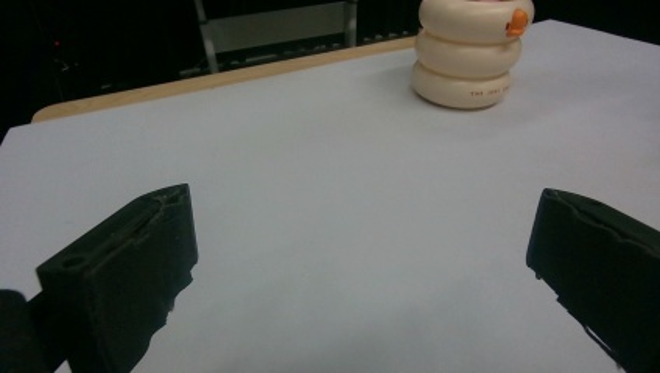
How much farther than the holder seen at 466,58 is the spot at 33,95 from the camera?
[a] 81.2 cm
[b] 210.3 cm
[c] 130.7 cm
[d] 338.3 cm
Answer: a
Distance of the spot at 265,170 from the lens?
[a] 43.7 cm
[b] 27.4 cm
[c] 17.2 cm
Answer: b
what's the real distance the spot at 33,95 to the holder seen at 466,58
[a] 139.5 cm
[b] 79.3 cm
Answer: a
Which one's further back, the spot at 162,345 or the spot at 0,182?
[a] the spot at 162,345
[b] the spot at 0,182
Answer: b
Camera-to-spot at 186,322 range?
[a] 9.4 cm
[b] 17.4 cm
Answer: b
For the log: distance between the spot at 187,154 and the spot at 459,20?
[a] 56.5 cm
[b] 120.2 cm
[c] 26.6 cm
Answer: c
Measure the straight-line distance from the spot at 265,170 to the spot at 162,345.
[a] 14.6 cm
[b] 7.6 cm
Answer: a
